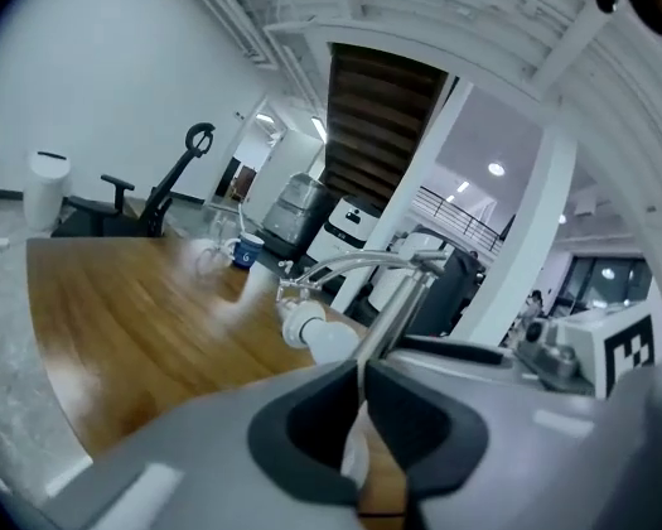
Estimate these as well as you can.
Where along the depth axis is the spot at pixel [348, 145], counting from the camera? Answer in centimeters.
223 cm
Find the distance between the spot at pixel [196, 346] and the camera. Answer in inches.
9 in
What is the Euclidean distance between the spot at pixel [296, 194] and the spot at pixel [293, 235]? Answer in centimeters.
48 cm
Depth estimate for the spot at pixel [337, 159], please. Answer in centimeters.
255 cm
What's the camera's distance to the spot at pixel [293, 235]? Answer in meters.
2.20 m
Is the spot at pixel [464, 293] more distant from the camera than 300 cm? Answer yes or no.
No
